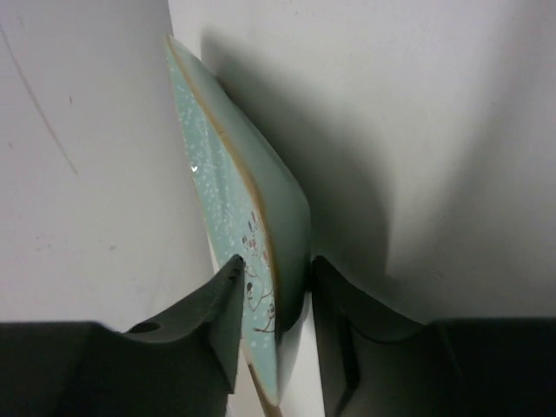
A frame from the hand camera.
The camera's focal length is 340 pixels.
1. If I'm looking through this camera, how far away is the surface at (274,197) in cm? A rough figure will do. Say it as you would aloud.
Twelve centimetres
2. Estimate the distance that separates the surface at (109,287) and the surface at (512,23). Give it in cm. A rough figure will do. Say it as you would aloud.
Sixty centimetres
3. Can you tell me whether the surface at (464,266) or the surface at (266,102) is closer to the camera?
The surface at (464,266)
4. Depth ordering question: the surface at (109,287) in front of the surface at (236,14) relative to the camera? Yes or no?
No
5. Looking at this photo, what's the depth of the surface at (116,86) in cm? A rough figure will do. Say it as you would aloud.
Thirty-eight centimetres
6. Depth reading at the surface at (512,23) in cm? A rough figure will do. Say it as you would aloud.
Six centimetres
